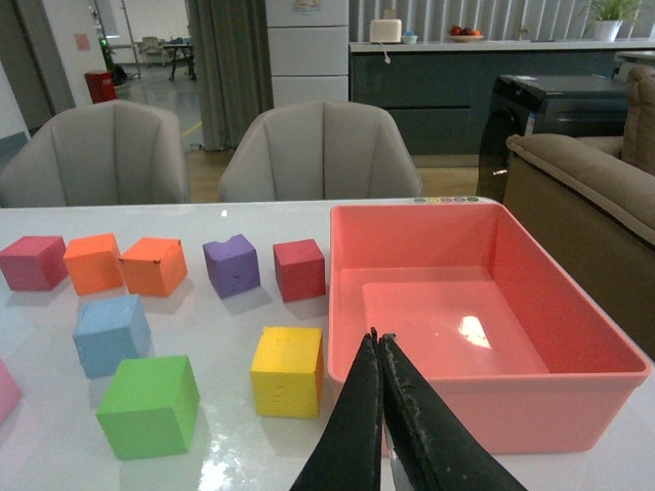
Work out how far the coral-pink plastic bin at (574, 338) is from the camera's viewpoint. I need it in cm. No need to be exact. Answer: Around 40 cm.
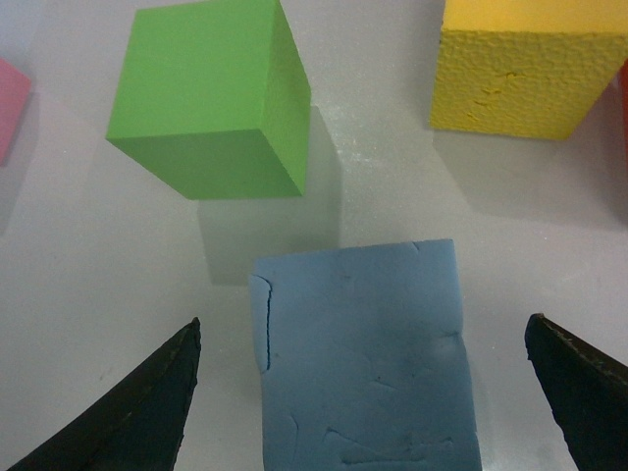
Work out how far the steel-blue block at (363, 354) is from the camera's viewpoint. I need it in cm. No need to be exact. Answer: Around 11 cm.
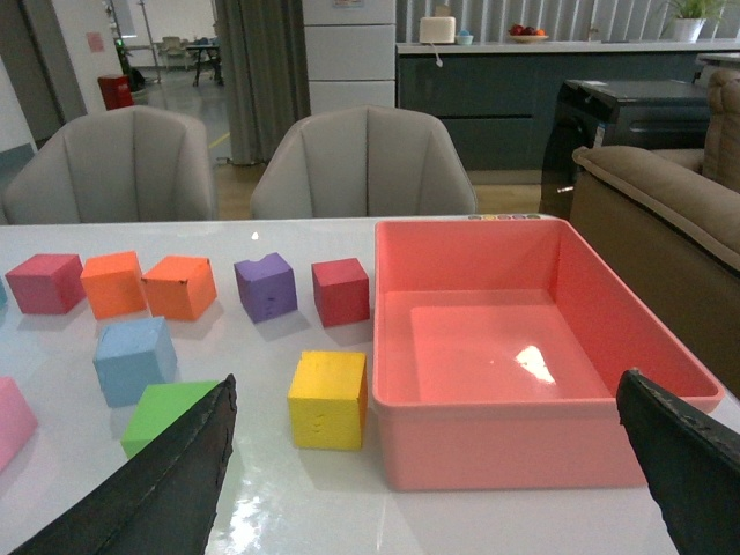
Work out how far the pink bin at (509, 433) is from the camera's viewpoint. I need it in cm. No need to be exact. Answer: Around 34 cm.
